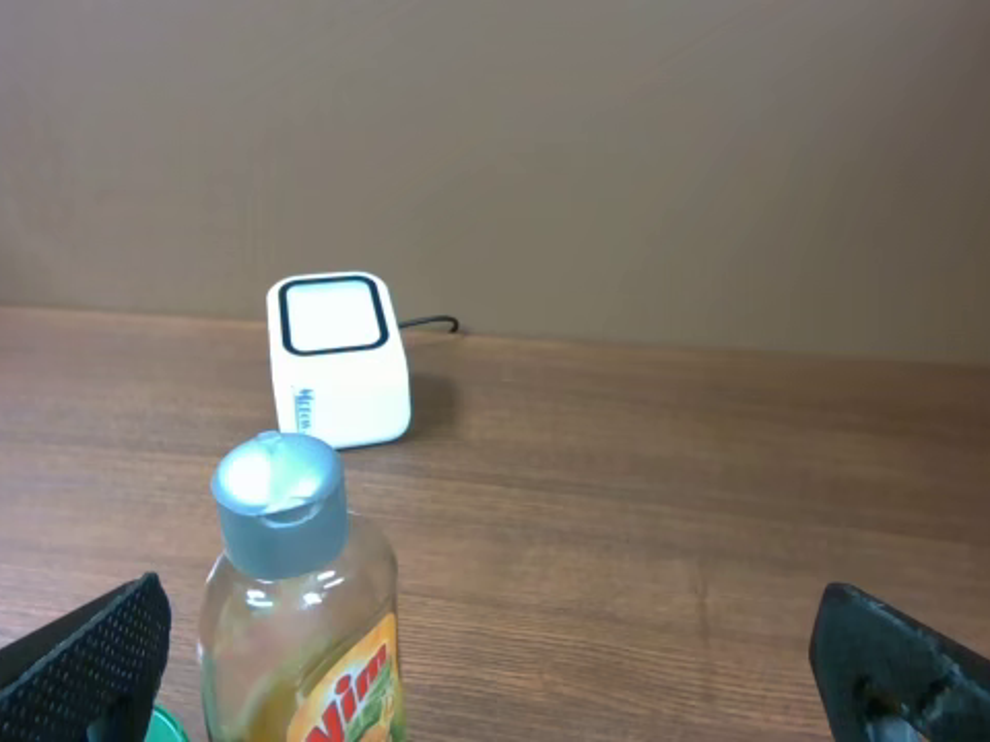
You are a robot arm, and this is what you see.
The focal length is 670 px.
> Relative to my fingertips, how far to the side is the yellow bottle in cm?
Left 4.7 cm.
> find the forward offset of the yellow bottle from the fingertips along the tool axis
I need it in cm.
~5.0 cm.
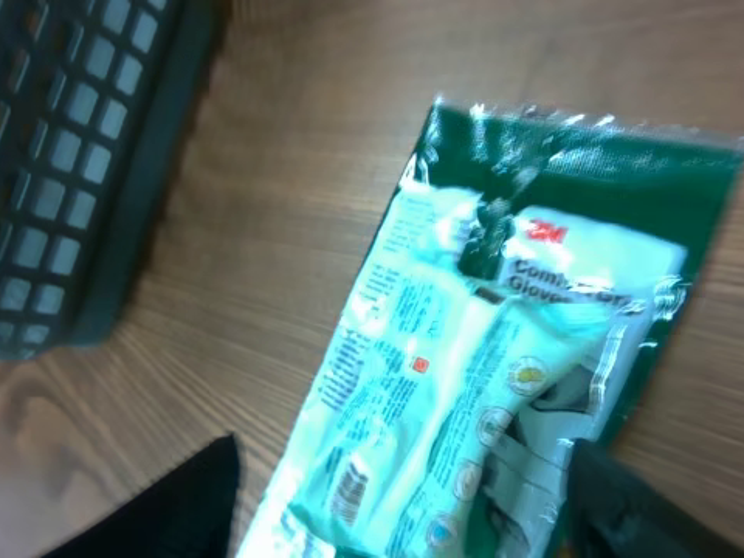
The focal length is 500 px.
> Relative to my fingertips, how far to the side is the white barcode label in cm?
Left 2.1 cm.
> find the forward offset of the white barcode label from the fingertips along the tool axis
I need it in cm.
~6.4 cm.
